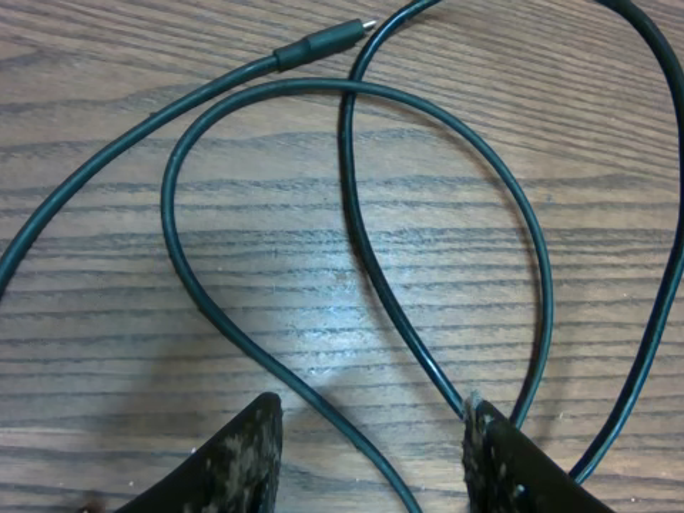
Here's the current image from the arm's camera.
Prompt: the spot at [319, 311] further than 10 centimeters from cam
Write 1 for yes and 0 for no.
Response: 1

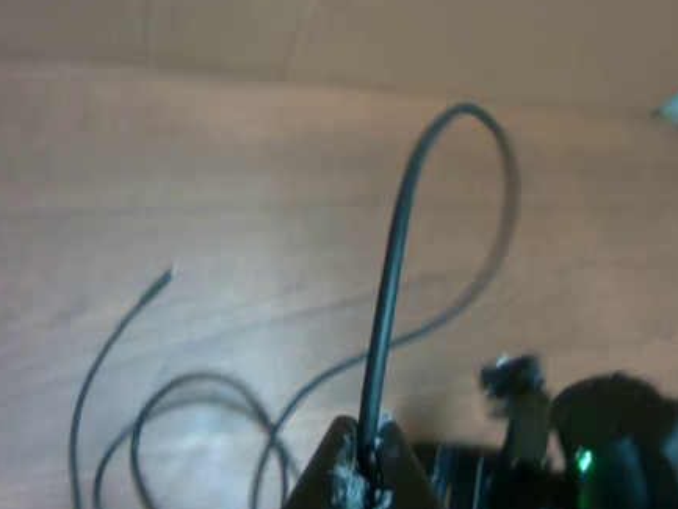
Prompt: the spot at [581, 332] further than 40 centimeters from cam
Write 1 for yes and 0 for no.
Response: 1

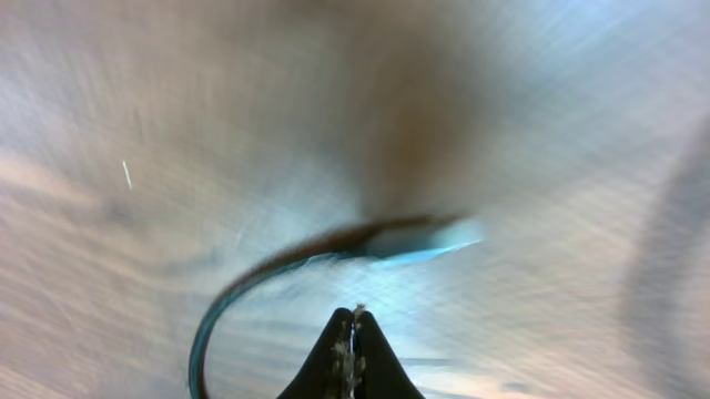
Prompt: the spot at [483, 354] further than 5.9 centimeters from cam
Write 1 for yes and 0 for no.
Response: 1

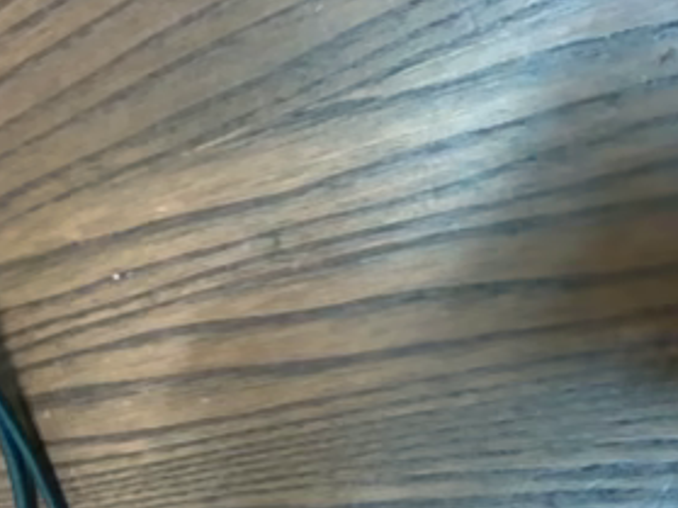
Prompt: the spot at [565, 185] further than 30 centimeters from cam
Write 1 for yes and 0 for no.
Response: 0

